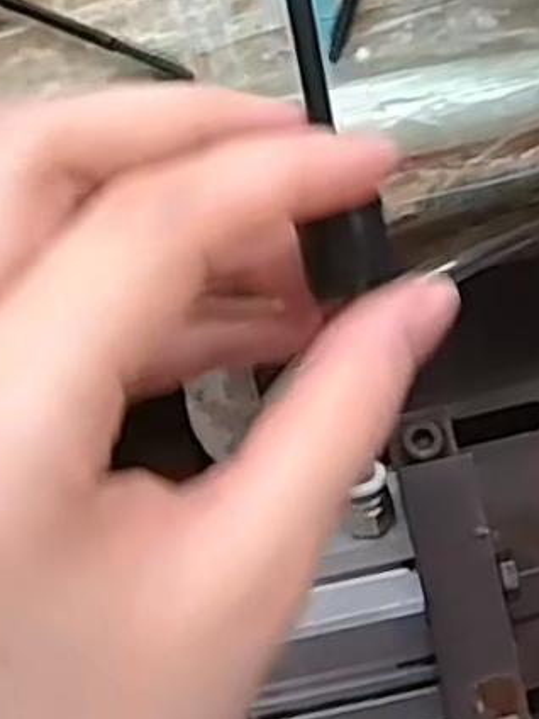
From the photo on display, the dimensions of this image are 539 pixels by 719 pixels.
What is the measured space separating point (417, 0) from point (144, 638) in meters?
0.216

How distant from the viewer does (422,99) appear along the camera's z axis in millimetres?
265

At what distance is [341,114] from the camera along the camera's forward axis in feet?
0.871

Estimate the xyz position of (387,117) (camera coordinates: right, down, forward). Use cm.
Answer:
(2.8, -5.8, 26.3)

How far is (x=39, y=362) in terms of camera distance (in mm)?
135

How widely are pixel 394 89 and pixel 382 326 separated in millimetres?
115

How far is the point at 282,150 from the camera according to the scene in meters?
0.157

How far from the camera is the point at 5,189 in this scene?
0.153m

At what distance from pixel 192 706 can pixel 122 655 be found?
0.046ft

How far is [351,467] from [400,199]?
0.122 m

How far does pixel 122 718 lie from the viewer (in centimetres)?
14.3

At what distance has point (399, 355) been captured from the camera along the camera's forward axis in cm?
17.2

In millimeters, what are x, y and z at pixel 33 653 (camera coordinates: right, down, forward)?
(-28, 35, 136)

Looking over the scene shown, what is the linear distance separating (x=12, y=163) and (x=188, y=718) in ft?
0.256

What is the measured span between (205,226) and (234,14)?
0.579 ft

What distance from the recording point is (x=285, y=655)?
0.285 metres

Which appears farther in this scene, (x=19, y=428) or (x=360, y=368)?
(x=360, y=368)

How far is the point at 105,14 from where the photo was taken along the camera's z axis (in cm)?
31.4

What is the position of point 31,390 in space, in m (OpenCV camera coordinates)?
(-0.028, 0.004, 0.134)
